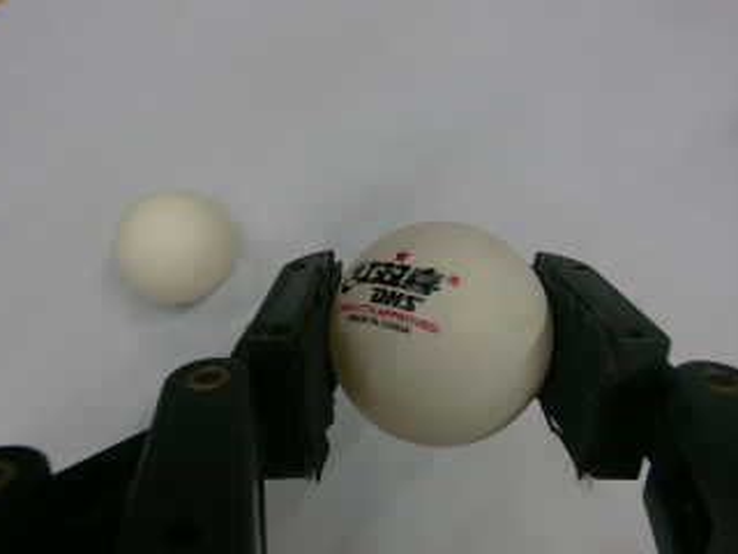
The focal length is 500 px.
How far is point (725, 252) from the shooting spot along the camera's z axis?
7.88 inches

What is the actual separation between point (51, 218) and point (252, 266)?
8.7 centimetres

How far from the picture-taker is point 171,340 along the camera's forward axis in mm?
189

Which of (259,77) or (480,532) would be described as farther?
(259,77)

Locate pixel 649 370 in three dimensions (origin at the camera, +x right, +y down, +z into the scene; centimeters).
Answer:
(3.6, 1.2, 6.2)

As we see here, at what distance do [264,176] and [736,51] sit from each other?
0.786ft

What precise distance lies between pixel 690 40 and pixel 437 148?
0.484ft

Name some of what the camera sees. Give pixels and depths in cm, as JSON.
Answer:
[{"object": "printed ball", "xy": [441, 335], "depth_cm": 7.0}, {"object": "plain ball", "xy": [176, 245], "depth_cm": 16.7}]

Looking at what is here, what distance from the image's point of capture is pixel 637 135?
0.22m

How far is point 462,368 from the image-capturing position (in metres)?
0.07

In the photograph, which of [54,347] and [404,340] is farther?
[54,347]

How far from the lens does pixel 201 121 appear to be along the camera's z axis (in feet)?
0.74

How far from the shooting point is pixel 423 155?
21.9 cm

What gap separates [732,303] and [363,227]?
150mm

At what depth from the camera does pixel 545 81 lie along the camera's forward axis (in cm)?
23.4

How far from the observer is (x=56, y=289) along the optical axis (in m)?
0.20

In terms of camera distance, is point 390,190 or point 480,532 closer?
point 480,532

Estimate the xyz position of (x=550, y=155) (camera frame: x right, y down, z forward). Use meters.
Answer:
(0.080, -0.054, 0.218)
